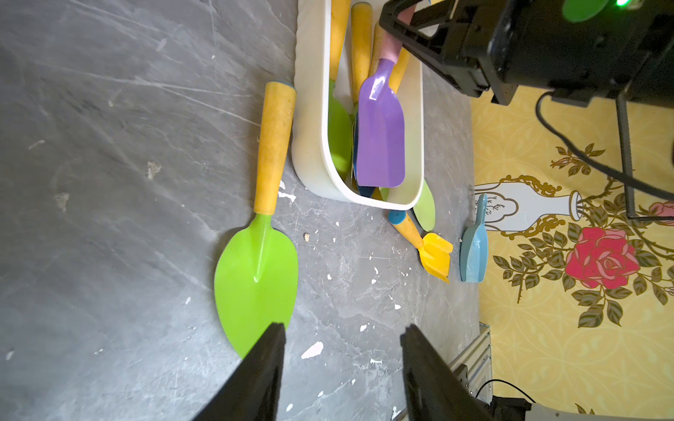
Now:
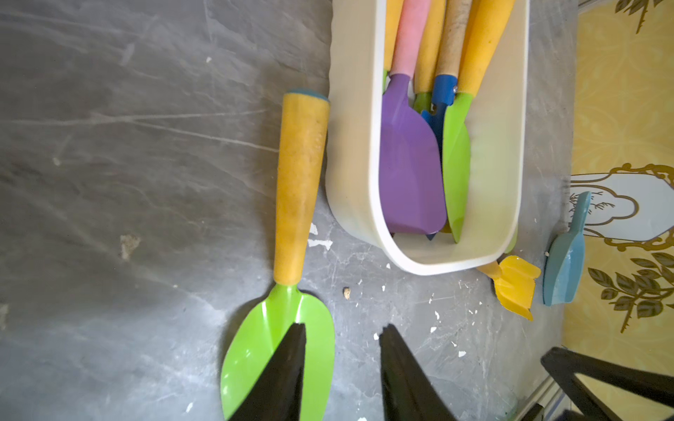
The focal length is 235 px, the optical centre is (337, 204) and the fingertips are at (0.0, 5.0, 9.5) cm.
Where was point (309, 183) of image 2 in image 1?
[282, 140]
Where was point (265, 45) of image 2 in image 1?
[251, 54]
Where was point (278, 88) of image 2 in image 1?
[258, 83]
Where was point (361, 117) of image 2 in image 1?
[316, 100]
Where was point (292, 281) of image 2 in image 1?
[268, 211]
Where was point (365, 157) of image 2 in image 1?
[319, 121]
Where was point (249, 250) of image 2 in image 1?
[236, 190]
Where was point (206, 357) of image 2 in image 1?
[202, 264]
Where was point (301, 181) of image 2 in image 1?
[277, 138]
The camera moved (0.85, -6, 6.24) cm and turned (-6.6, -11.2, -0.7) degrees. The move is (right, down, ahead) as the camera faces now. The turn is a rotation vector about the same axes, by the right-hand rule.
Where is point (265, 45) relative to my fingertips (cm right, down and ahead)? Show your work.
Match in image 1: (251, 54)
Lens distortion: small
Corrected for the turn = (251, 54) rotated by (6.6, 11.2, 0.7) degrees = (297, 21)
Disparity in x = 297 - 265 = 32 px
Pixels from centre = 297 - 337 = -40 px
Depth = (focal length * move right - pixels from centre * move ahead) / disparity = (235 * 0.85 - (-40) * 6.24) / 32 = (199.75 - (-249.6)) / 32 = 449.35 / 32 = 14.0 cm
Right of the camera ~ -4.3 cm
Down from the camera ~ -8.9 cm
Offset = (right, down, depth) - fingertips = (-4.3, -8.9, 14.0) - (0.0, 5.0, 9.5) = (-4.3, -13.9, 4.5) cm
Between the fingers? no
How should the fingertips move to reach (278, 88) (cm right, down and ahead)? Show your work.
Match in image 1: (258, 83)
Lens distortion: small, but non-square pixels can throw off triangulation
Depth ~ 14.7 cm
Right of the camera ~ -3.7 cm
Down from the camera ~ -6.8 cm
Offset = (right, down, depth) - fingertips = (-3.7, -6.8, 14.7) - (0.0, 5.0, 9.5) = (-3.7, -11.8, 5.2) cm
Between the fingers? no
